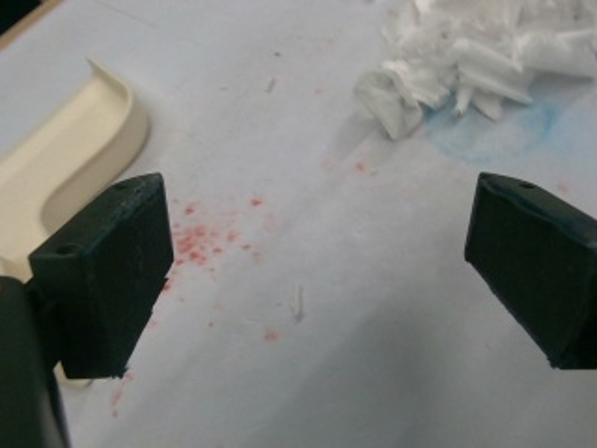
Operator: How far away does the dustpan handle at (x=6, y=215) sit from the point where this was shot? Answer in a sentence.
Robot: From the viewpoint of this photo, the dustpan handle at (x=6, y=215) is 8.7 in away.
Operator: The surface at (x=282, y=43) closer than the surface at (x=191, y=336)?
Robot: no
Operator: Estimate how far from the lens the surface at (x=262, y=71) is. Answer in a sentence.
Robot: Seen from the camera, the surface at (x=262, y=71) lies at a depth of 8.6 in.
Operator: depth from camera for the surface at (x=116, y=84)
Answer in a sentence.
Robot: The camera depth at the surface at (x=116, y=84) is 9.0 in.
Operator: Checking: how far is the surface at (x=293, y=25) from my camera right now? Answer in a sentence.
Robot: The picture puts the surface at (x=293, y=25) at a depth of 9.1 in.
Operator: Depth reading at the surface at (x=138, y=424)? Answer in a sentence.
Robot: The surface at (x=138, y=424) appears at a camera distance of 5.4 in.
Operator: What's the z-distance of the surface at (x=334, y=51) from the camera? Answer in a sentence.
Robot: The z-distance from the camera to the surface at (x=334, y=51) is 8.2 in.
Operator: From the dustpan handle at (x=6, y=215), how far is the surface at (x=282, y=43)? Answer in a sentence.
Robot: The dustpan handle at (x=6, y=215) and the surface at (x=282, y=43) sit about 7.1 in from each other.
